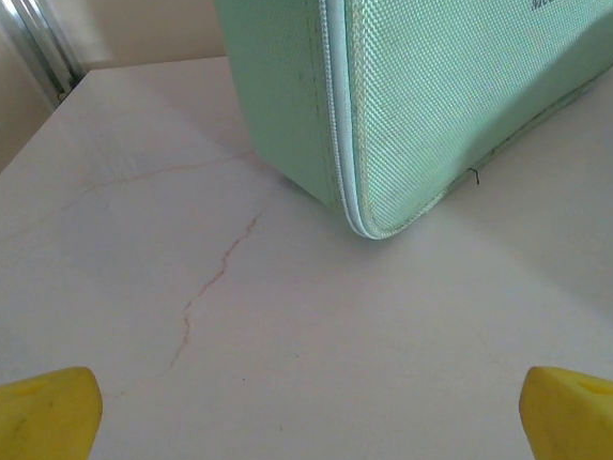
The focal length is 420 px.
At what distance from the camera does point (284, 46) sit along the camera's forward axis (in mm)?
147

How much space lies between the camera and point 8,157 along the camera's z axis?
386 mm

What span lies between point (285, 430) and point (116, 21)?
441 millimetres

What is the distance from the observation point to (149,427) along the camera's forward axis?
0.17m

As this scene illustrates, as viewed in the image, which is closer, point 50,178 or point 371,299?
point 371,299

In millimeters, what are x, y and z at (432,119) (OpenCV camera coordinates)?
(51, -44, 169)

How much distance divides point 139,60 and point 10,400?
18.02 inches

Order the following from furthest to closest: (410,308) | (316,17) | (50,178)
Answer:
1. (50,178)
2. (410,308)
3. (316,17)

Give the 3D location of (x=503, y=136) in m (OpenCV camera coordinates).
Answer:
(0.107, -0.051, 0.228)

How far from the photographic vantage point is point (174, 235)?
24.2 cm

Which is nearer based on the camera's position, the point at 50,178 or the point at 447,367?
the point at 447,367

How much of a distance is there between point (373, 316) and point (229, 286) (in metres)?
0.07

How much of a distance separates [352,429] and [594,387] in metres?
0.10

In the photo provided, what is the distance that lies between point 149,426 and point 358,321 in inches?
3.83

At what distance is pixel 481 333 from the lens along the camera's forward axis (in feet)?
0.58

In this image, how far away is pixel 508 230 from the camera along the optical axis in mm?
212

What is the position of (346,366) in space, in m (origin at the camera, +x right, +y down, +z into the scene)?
(0.016, 0.057, 0.174)

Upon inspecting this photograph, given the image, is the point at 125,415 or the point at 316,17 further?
the point at 125,415

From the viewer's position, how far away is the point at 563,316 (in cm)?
17.7

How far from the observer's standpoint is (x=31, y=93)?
0.43 metres

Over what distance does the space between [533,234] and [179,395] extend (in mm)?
182

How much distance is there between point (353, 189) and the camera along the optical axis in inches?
6.62

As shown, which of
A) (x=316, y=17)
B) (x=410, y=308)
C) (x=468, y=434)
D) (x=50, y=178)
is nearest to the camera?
(x=316, y=17)
